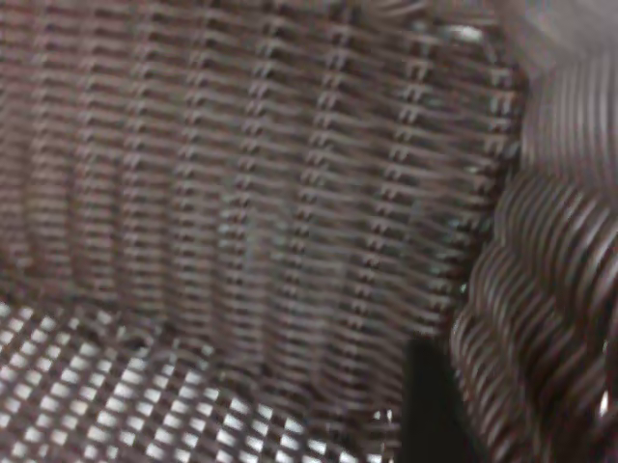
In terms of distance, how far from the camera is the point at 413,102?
17.7cm

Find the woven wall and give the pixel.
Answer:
(241, 212)

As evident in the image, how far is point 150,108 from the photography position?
211mm

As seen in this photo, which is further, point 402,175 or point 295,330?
point 295,330

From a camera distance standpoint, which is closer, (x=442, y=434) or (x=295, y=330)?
(x=442, y=434)

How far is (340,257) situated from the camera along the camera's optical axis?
20.2 cm

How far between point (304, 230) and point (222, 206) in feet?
0.106

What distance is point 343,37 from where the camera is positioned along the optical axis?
178 mm

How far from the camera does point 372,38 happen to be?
0.575ft

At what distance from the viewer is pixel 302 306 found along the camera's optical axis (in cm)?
21.4

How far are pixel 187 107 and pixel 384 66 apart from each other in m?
0.071

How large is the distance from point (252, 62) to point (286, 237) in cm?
6.0

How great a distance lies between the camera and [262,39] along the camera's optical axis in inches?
7.40

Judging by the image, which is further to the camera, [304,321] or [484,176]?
[304,321]

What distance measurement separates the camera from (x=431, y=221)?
18.6 cm

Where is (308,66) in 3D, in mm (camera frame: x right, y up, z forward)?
(1, 54, 185)

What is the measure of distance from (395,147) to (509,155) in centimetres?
3.3

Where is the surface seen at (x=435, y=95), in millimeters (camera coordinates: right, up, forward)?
(39, 42, 174)
